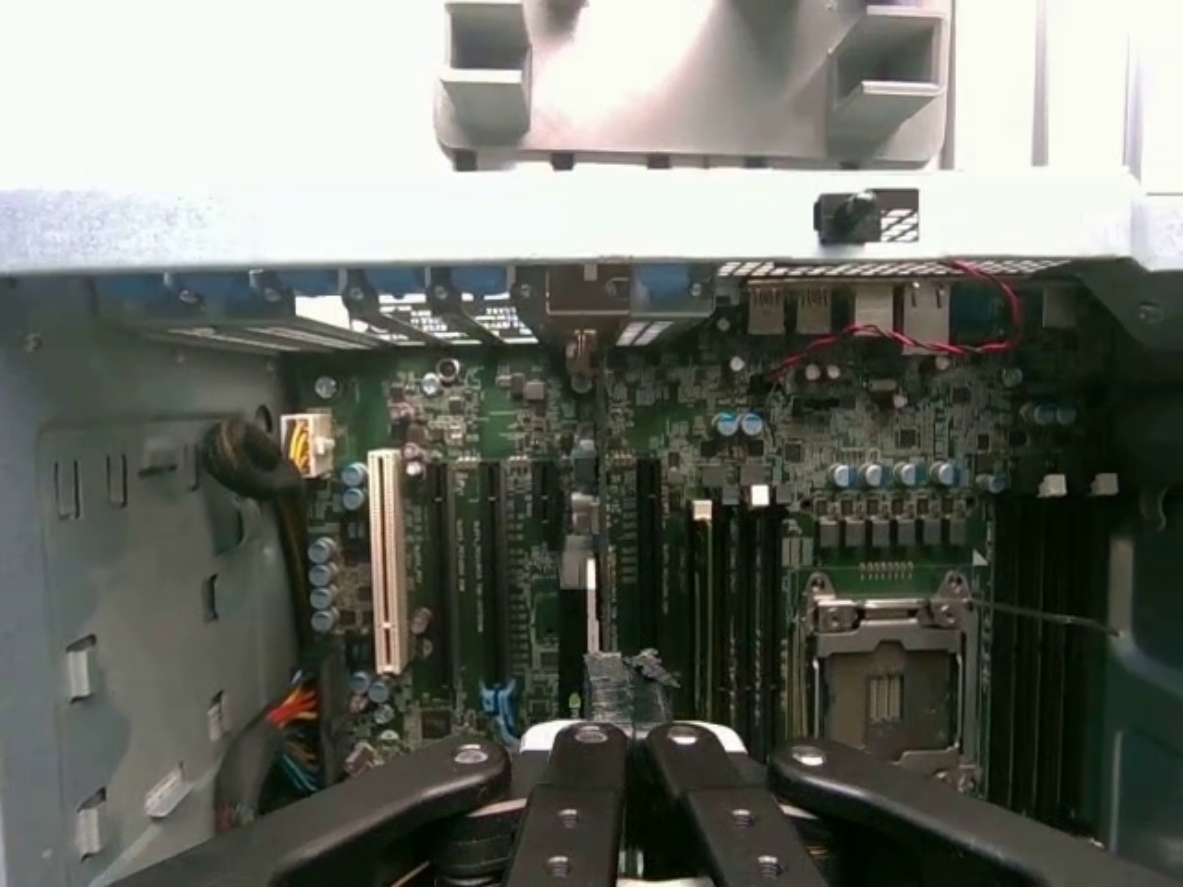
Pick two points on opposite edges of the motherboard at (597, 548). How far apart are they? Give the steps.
Real size ~ 27.4 cm
Endpoints: (308, 559), (997, 533)
Size in pixels = sqrt((997 - 308)**2 + (559 - 533)**2) = 689 px
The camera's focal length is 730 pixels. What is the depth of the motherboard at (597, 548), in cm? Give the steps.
Distance = focal length * real size / size in pixels = 730 * 27.4 / 689 = 29.0 cm
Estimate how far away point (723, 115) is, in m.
0.295
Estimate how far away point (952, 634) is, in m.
0.289
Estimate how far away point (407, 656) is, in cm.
28.9
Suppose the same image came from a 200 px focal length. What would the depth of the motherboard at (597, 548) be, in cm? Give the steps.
Distance = focal length * real size / size in pixels = 200 * 27.4 / 689 = 8.0 cm
